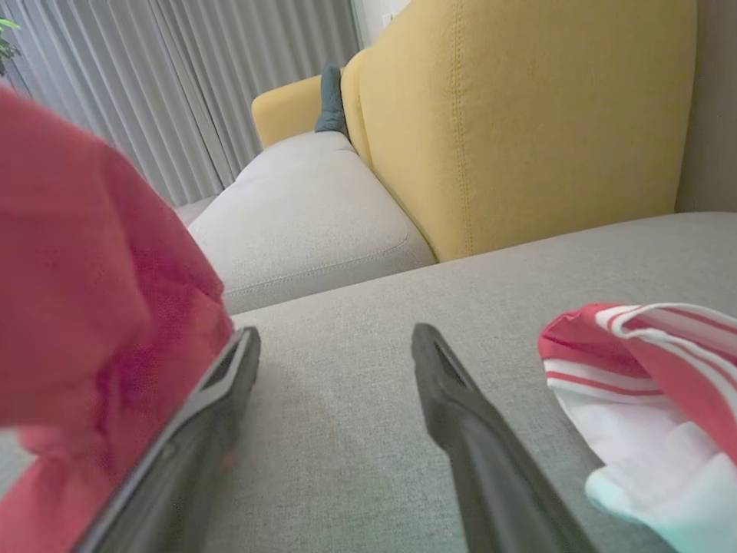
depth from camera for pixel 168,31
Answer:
301.8 cm
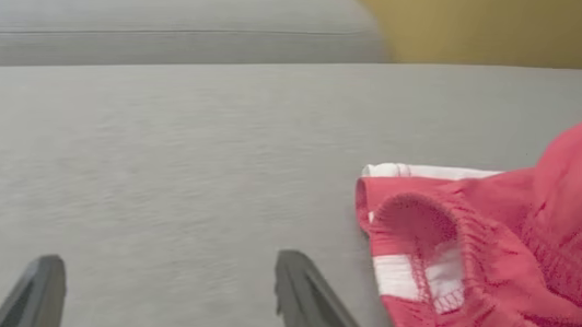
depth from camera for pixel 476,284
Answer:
17.6 cm
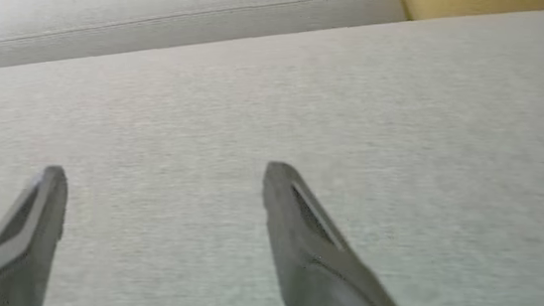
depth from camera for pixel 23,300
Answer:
7.2 cm
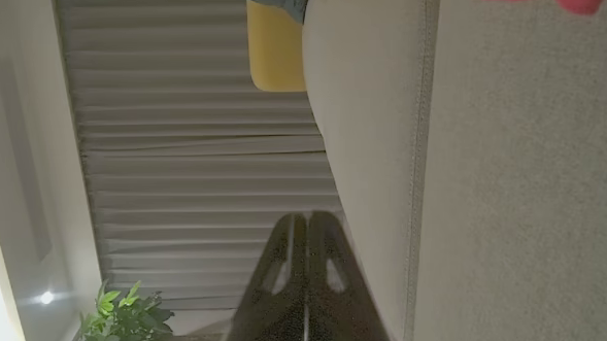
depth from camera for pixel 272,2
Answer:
241.8 cm
